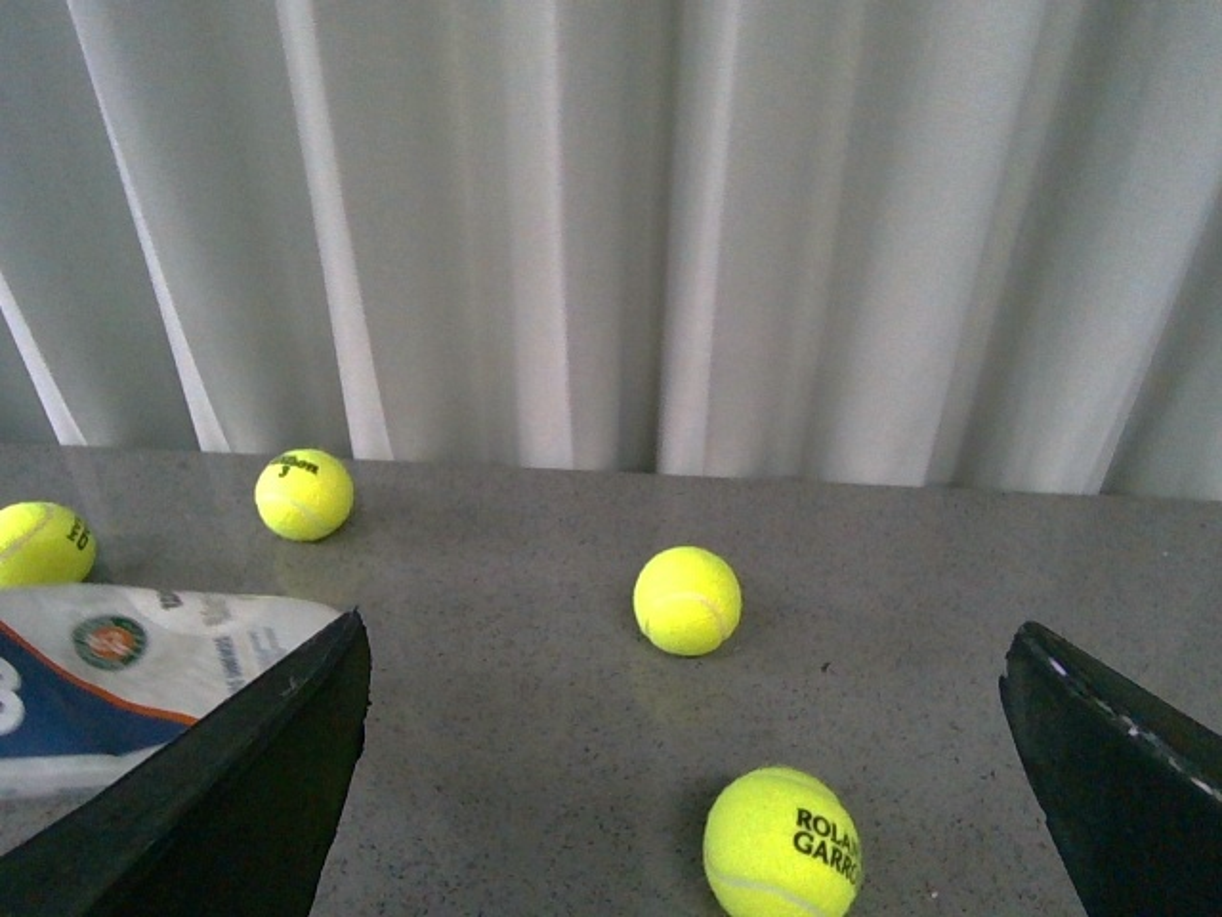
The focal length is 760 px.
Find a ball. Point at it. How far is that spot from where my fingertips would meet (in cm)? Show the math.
Where the fingertips would meet: pixel (671, 638), depth ≈ 10.0 cm
Ball: pixel (783, 849), depth ≈ 30.3 cm
Ahead = object depth − fingertip depth = 30.3 − 10.0 = 20.3 cm
Right of the fingertips ≈ 6.1 cm
Down from the fingertips ≈ 13.1 cm
Distance = √(ahead² + right² + down²) = √(20.3² + 6.1² + 13.1²) = 24.9 cm
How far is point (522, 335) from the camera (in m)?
0.64
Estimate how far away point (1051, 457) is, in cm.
68.1
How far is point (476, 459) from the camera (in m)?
0.73
